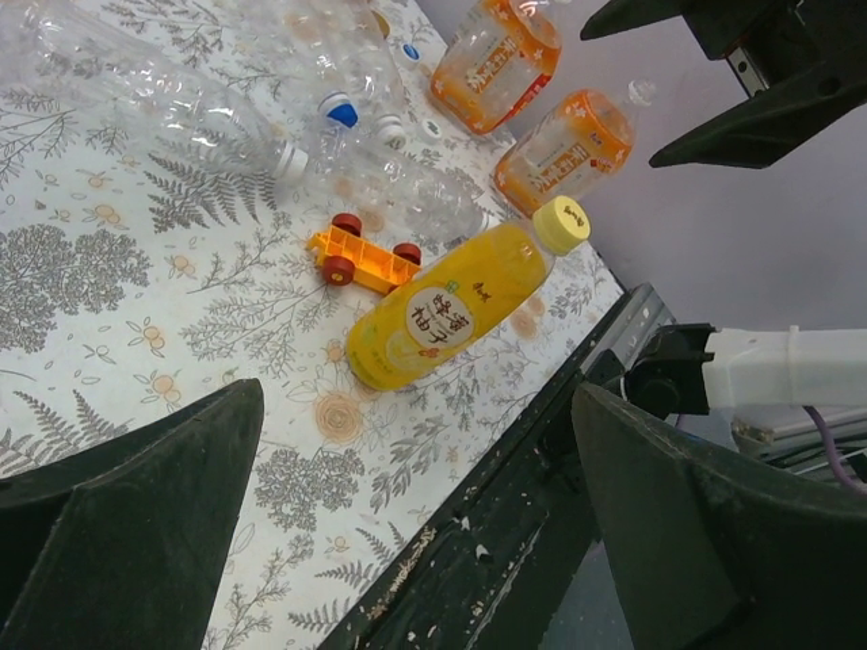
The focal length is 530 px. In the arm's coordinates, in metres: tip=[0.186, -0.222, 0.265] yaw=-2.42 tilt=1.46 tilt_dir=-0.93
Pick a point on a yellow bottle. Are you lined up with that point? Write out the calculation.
Yellow bottle: at (455, 301)
Going straight down, the gripper lands at: (187, 533)
Gap right in the image: about 0.101 m
Gap up in the image: about 0.133 m
Image right, in the arm's axes = (cos(yaw), sin(yaw)) = (cos(-2.42), sin(-2.42)) = (-0.751, -0.661)
Image up, in the arm's axes = (-sin(yaw), cos(yaw)) = (0.661, -0.751)
Move = gap right * image right + gap up * image up = 0.101 * (-0.751, -0.661) + 0.133 * (0.661, -0.751) = (0.012, -0.167) m
Target = tip + move = (0.186, -0.222) + (0.012, -0.167) = (0.198, -0.389) m
Length of the move = sqrt(0.012^2 + (-0.167)^2) = 0.167 m
Lined up (within 0.02 m)? 0.167 >= 0.02, so no
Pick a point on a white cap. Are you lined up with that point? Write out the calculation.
White cap: at (293, 161)
Going straight down, the gripper lands at: (187, 533)
Gap right in the image: about 0.005 m
Gap up in the image: about 0.279 m
Image right, in the arm's axes = (cos(yaw), sin(yaw)) = (cos(-2.42), sin(-2.42)) = (-0.751, -0.661)
Image up, in the arm's axes = (-sin(yaw), cos(yaw)) = (0.661, -0.751)
Move = gap right * image right + gap up * image up = 0.005 * (-0.751, -0.661) + 0.279 * (0.661, -0.751) = (0.181, -0.213) m
Target = tip + move = (0.186, -0.222) + (0.181, -0.213) = (0.367, -0.435) m
Length of the move = sqrt(0.181^2 + (-0.213)^2) = 0.280 m
Lined up (within 0.02 m)? 0.280 >= 0.02, so no
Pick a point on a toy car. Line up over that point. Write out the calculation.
Toy car: at (347, 257)
Going straight down, the gripper lands at: (187, 533)
Gap right in the image: about 0.076 m
Gap up in the image: about 0.235 m
Image right, in the arm's axes = (cos(yaw), sin(yaw)) = (cos(-2.42), sin(-2.42)) = (-0.751, -0.661)
Image up, in the arm's axes = (-sin(yaw), cos(yaw)) = (0.661, -0.751)
Move = gap right * image right + gap up * image up = 0.076 * (-0.751, -0.661) + 0.235 * (0.661, -0.751) = (0.098, -0.227) m
Target = tip + move = (0.186, -0.222) + (0.098, -0.227) = (0.284, -0.449) m
Length of the move = sqrt(0.098^2 + (-0.227)^2) = 0.247 m
Lined up before the move (within 0.02 m)? 0.247 >= 0.02, so no
